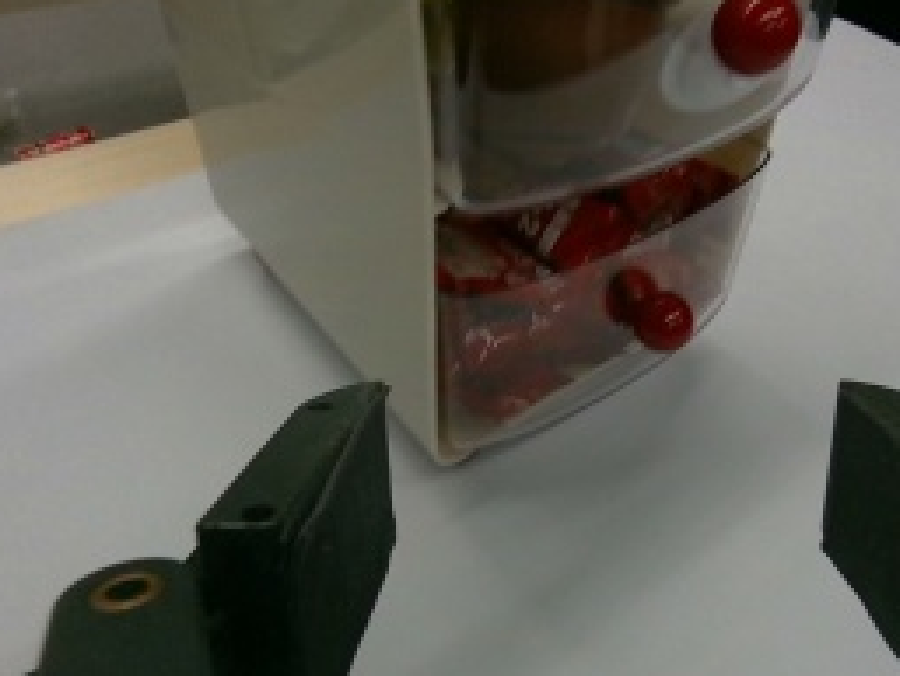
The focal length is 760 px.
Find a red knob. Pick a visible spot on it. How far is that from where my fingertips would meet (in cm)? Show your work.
Where the fingertips would meet: pixel (614, 429), depth ≈ 11.4 cm
Red knob: pixel (758, 29), depth ≈ 15.0 cm
Ahead = object depth - fingertip depth = 15.0 - 11.4 = 3.6 cm
Right of the fingertips ≈ 3.2 cm
Down from the fingertips ≈ -7.7 cm
Straight-line distance = √(ahead² + right² + down²) = √(3.6² + 3.2² + (-7.7)²) = 9.1 cm
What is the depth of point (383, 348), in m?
0.213
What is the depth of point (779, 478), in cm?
24.8
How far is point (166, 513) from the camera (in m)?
0.223
